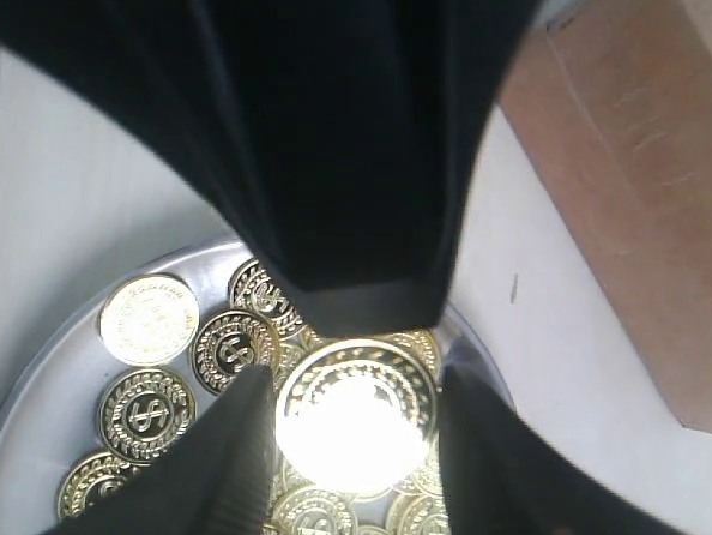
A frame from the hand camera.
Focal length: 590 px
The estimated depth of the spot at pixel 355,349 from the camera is 117 mm.
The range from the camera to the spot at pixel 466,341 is 246 mm.
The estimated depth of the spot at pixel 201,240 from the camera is 233 mm.
